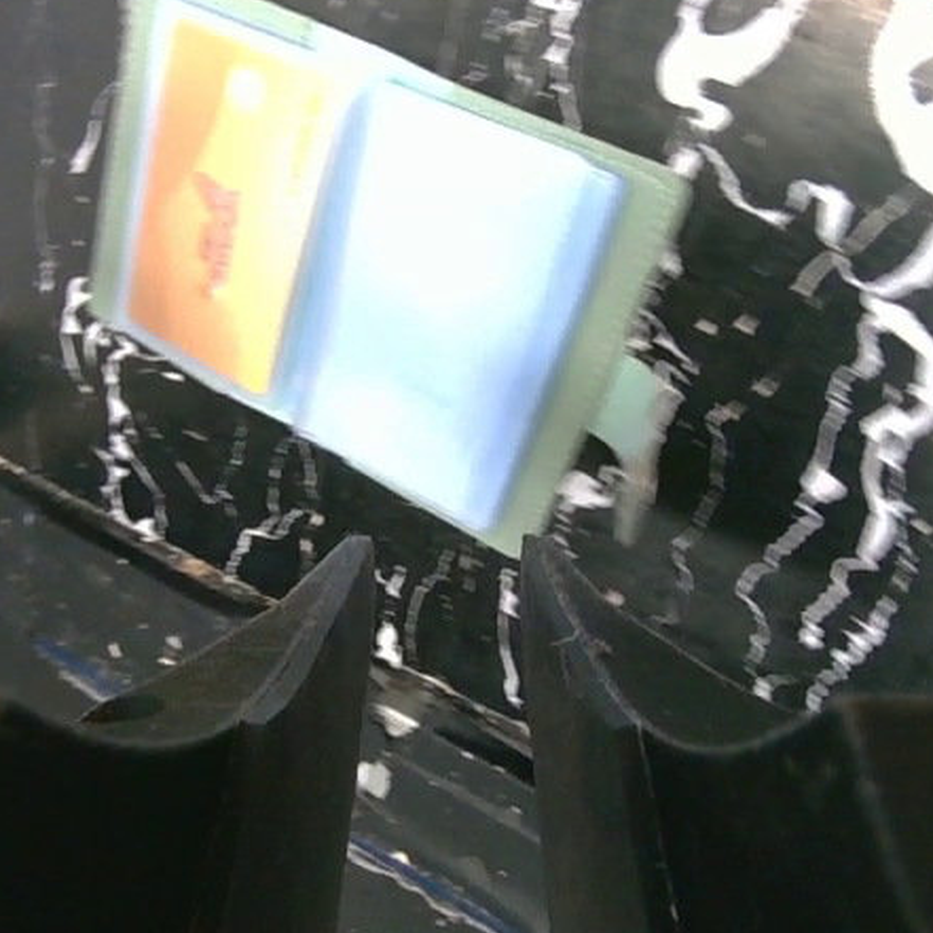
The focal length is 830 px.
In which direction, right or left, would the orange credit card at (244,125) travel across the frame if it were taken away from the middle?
Left

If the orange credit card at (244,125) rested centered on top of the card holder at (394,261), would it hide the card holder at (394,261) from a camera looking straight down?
No

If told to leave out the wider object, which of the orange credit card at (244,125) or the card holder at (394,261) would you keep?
The orange credit card

